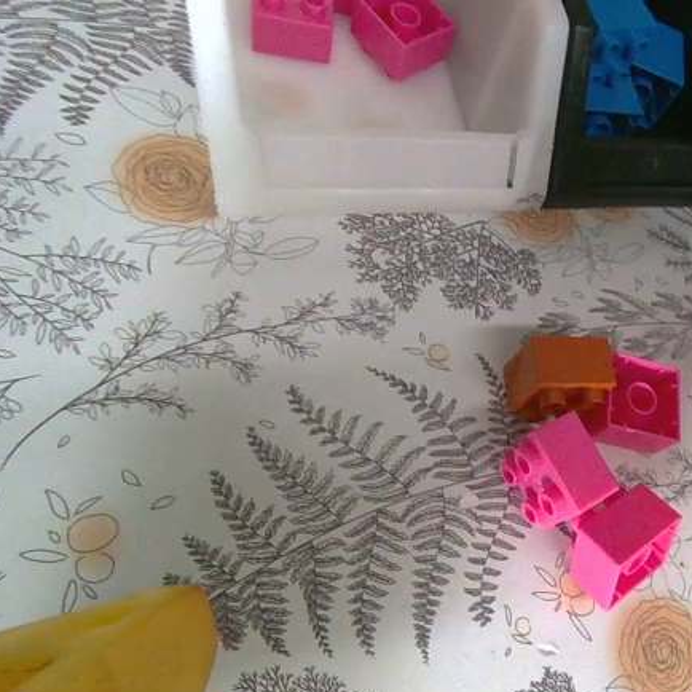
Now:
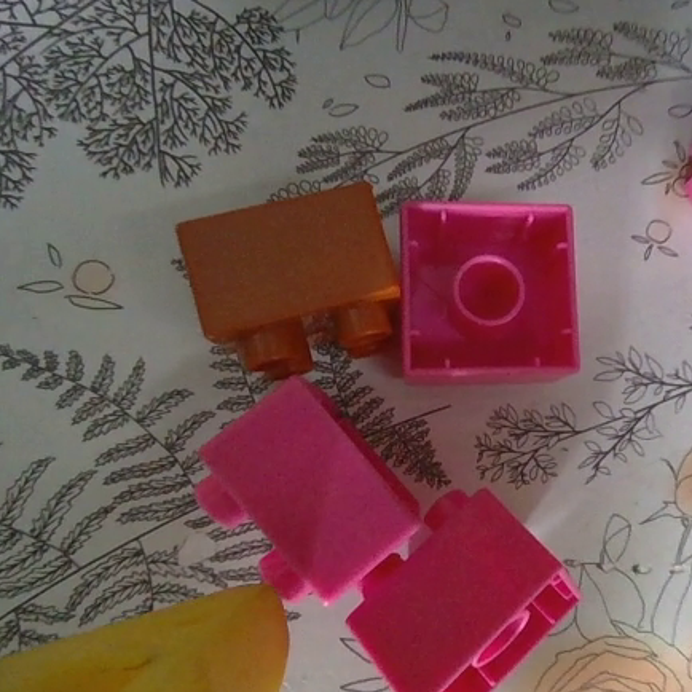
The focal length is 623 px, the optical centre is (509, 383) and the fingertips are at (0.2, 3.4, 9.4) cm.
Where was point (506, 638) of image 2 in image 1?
[639, 562]
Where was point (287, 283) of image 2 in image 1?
[571, 369]
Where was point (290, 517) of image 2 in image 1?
[568, 468]
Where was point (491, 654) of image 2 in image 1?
[632, 569]
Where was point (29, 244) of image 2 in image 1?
[411, 329]
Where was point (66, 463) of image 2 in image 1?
[412, 440]
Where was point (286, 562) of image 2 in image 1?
[548, 496]
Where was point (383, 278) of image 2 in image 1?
[610, 378]
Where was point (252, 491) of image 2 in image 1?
[553, 454]
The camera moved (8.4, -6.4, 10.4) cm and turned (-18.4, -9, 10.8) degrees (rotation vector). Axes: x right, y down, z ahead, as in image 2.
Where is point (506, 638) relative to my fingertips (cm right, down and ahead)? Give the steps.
In image 1: (639, 562)
Lens distortion: small
Corrected for the turn = (639, 562) rotated by (18.4, 9, -10.8) degrees = (753, 324)
Parallax in y = 324 − 638 = -314 px
Pixels from centre = 324 − 383 = -59 px
Depth = (focal length × move down − pixels from centre × move ahead) ÷ parallax = (623 × (-6.4) − (-59) × 10.4) ÷ (-314) = (-3987.2 − (-613.6)) ÷ (-314) = -3373.6 ÷ (-314) = 10.7 cm
Right of the camera = (x − centre x) × depth ÷ focal length = (506 − 509) × 10.7 ÷ 623 = -0.1 cm
Down from the camera = (y − centre y) × depth ÷ focal length = (638 − 383) × 10.7 ÷ 623 = 4.4 cm
Offset = (right, down, depth) − fingertips = (-0.1, 4.4, 10.7) − (0.2, 3.4, 9.4) = (-0.3, 1.0, 1.3) cm
Between the fingers? maybe
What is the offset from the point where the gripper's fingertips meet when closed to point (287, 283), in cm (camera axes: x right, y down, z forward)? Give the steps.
In image 1: (571, 369)
Lens distortion: small
Corrected for the turn = (571, 369) rotated by (18.4, 9, -10.8) degrees = (656, 135)
Parallax in x = 656 − 287 = 369 px
Pixels from centre = 656 − 509 = 147 px
Depth = (focal length × move right − pixels from centre × move ahead) ÷ parallax = (623 × 8.4 − 147 × 10.4) ÷ 369 = (5233.2 − 1528.8) ÷ 369 = 3704.4 ÷ 369 = 10.0 cm
Right of the camera = (x − centre x) × depth ÷ focal length = (287 − 509) × 10.0 ÷ 623 = -3.6 cm
Down from the camera = (y − centre y) × depth ÷ focal length = (283 − 383) × 10.0 ÷ 623 = -1.6 cm
Offset = (right, down, depth) − fingertips = (-3.6, -1.6, 10.0) − (0.2, 3.4, 9.4) = (-3.8, -5.0, 0.6) cm
Between the fingers? no
